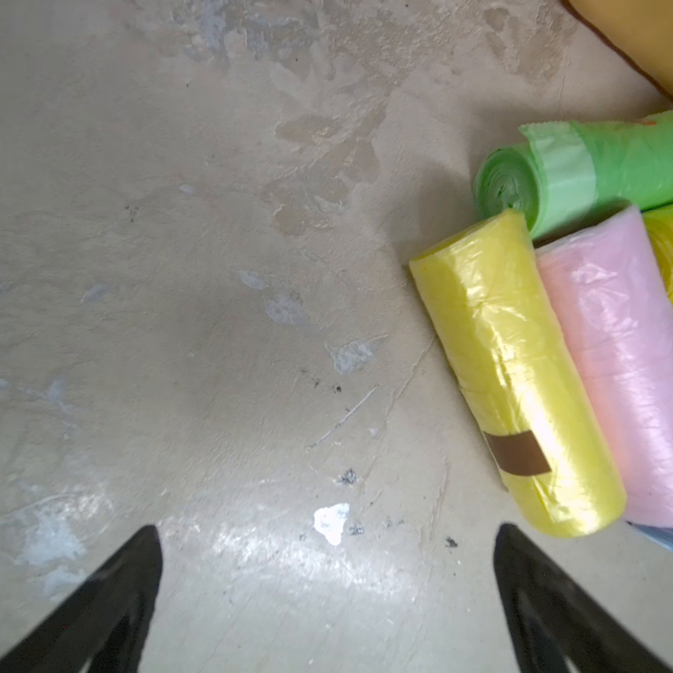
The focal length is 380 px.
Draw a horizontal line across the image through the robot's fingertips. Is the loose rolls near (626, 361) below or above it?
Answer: above
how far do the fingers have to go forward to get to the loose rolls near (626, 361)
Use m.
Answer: 0.071
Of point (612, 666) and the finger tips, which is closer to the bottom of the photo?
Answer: point (612, 666)
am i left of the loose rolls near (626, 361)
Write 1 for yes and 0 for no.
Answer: 1
